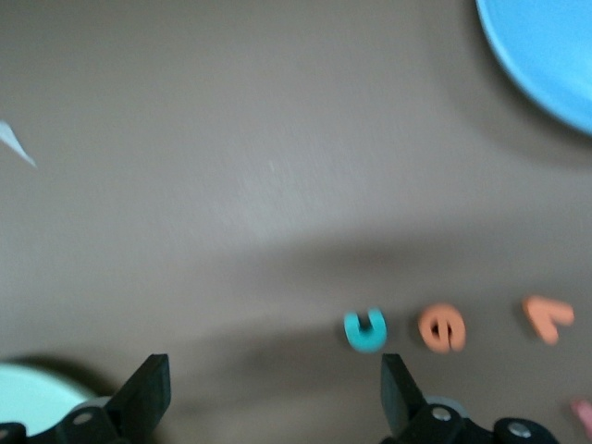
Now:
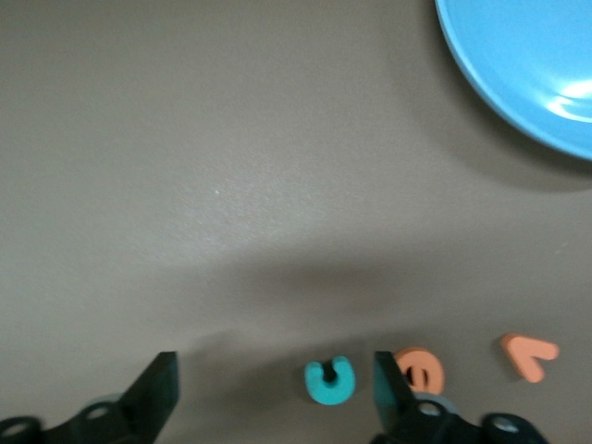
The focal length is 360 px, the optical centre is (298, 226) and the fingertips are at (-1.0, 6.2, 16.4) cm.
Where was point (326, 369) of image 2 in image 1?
[362, 321]
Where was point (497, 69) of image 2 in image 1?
[534, 58]
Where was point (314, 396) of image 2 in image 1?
[352, 344]
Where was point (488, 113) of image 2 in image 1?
[519, 96]
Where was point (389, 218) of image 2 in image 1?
[423, 194]
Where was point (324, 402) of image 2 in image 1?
[360, 351]
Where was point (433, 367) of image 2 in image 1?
[456, 322]
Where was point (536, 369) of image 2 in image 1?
[553, 328]
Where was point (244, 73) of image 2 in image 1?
[296, 58]
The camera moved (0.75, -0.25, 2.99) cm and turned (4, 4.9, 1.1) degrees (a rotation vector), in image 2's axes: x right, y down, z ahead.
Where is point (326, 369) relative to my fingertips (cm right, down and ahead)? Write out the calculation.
Same point in image 1: (362, 321)
Lens distortion: small
Without the rotation = (362, 321) rotated by (-4, -4.9, -1.1) degrees = (334, 346)
Disparity in y = 346 - 369 = -23 px
Pixels from centre = 346 - 226 = 120 px
Depth = (focal length * move down - pixels from centre * move ahead) / disparity = (360 * (-0.25) - 120 * 2.99) / (-23) = (-90 - 358.8) / (-23) = -448.8 / (-23) = 19.5 cm
Right of the camera: about 1.5 cm
Down from the camera: about 7.9 cm
From the fingertips = (right, down, depth) - fingertips = (1.5, 7.9, 19.5) - (-1.0, 6.2, 16.4) = (2.5, 1.7, 3.1) cm
Between the fingers? no
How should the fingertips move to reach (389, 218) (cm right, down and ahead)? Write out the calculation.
Same point in image 1: (423, 194)
Lens distortion: small
Without the rotation = (423, 194) rotated by (-4, -4.9, -1.1) degrees = (389, 218)
Disparity in x = 389 - 389 = 0 px, too small to triangulate
Depth by eye: about 19.4 cm
Right of the camera = (x - centre x) * depth / focal length = (389 - 298) * 19.4 / 360 = 4.9 cm
Down from the camera = (y - centre y) * depth / focal length = (218 - 226) * 19.4 / 360 = -0.4 cm
From the fingertips = (right, down, depth) - fingertips = (4.9, -0.4, 19.4) - (-1.0, 6.2, 16.4) = (5.9, -6.6, 3.0) cm
Between the fingers? no
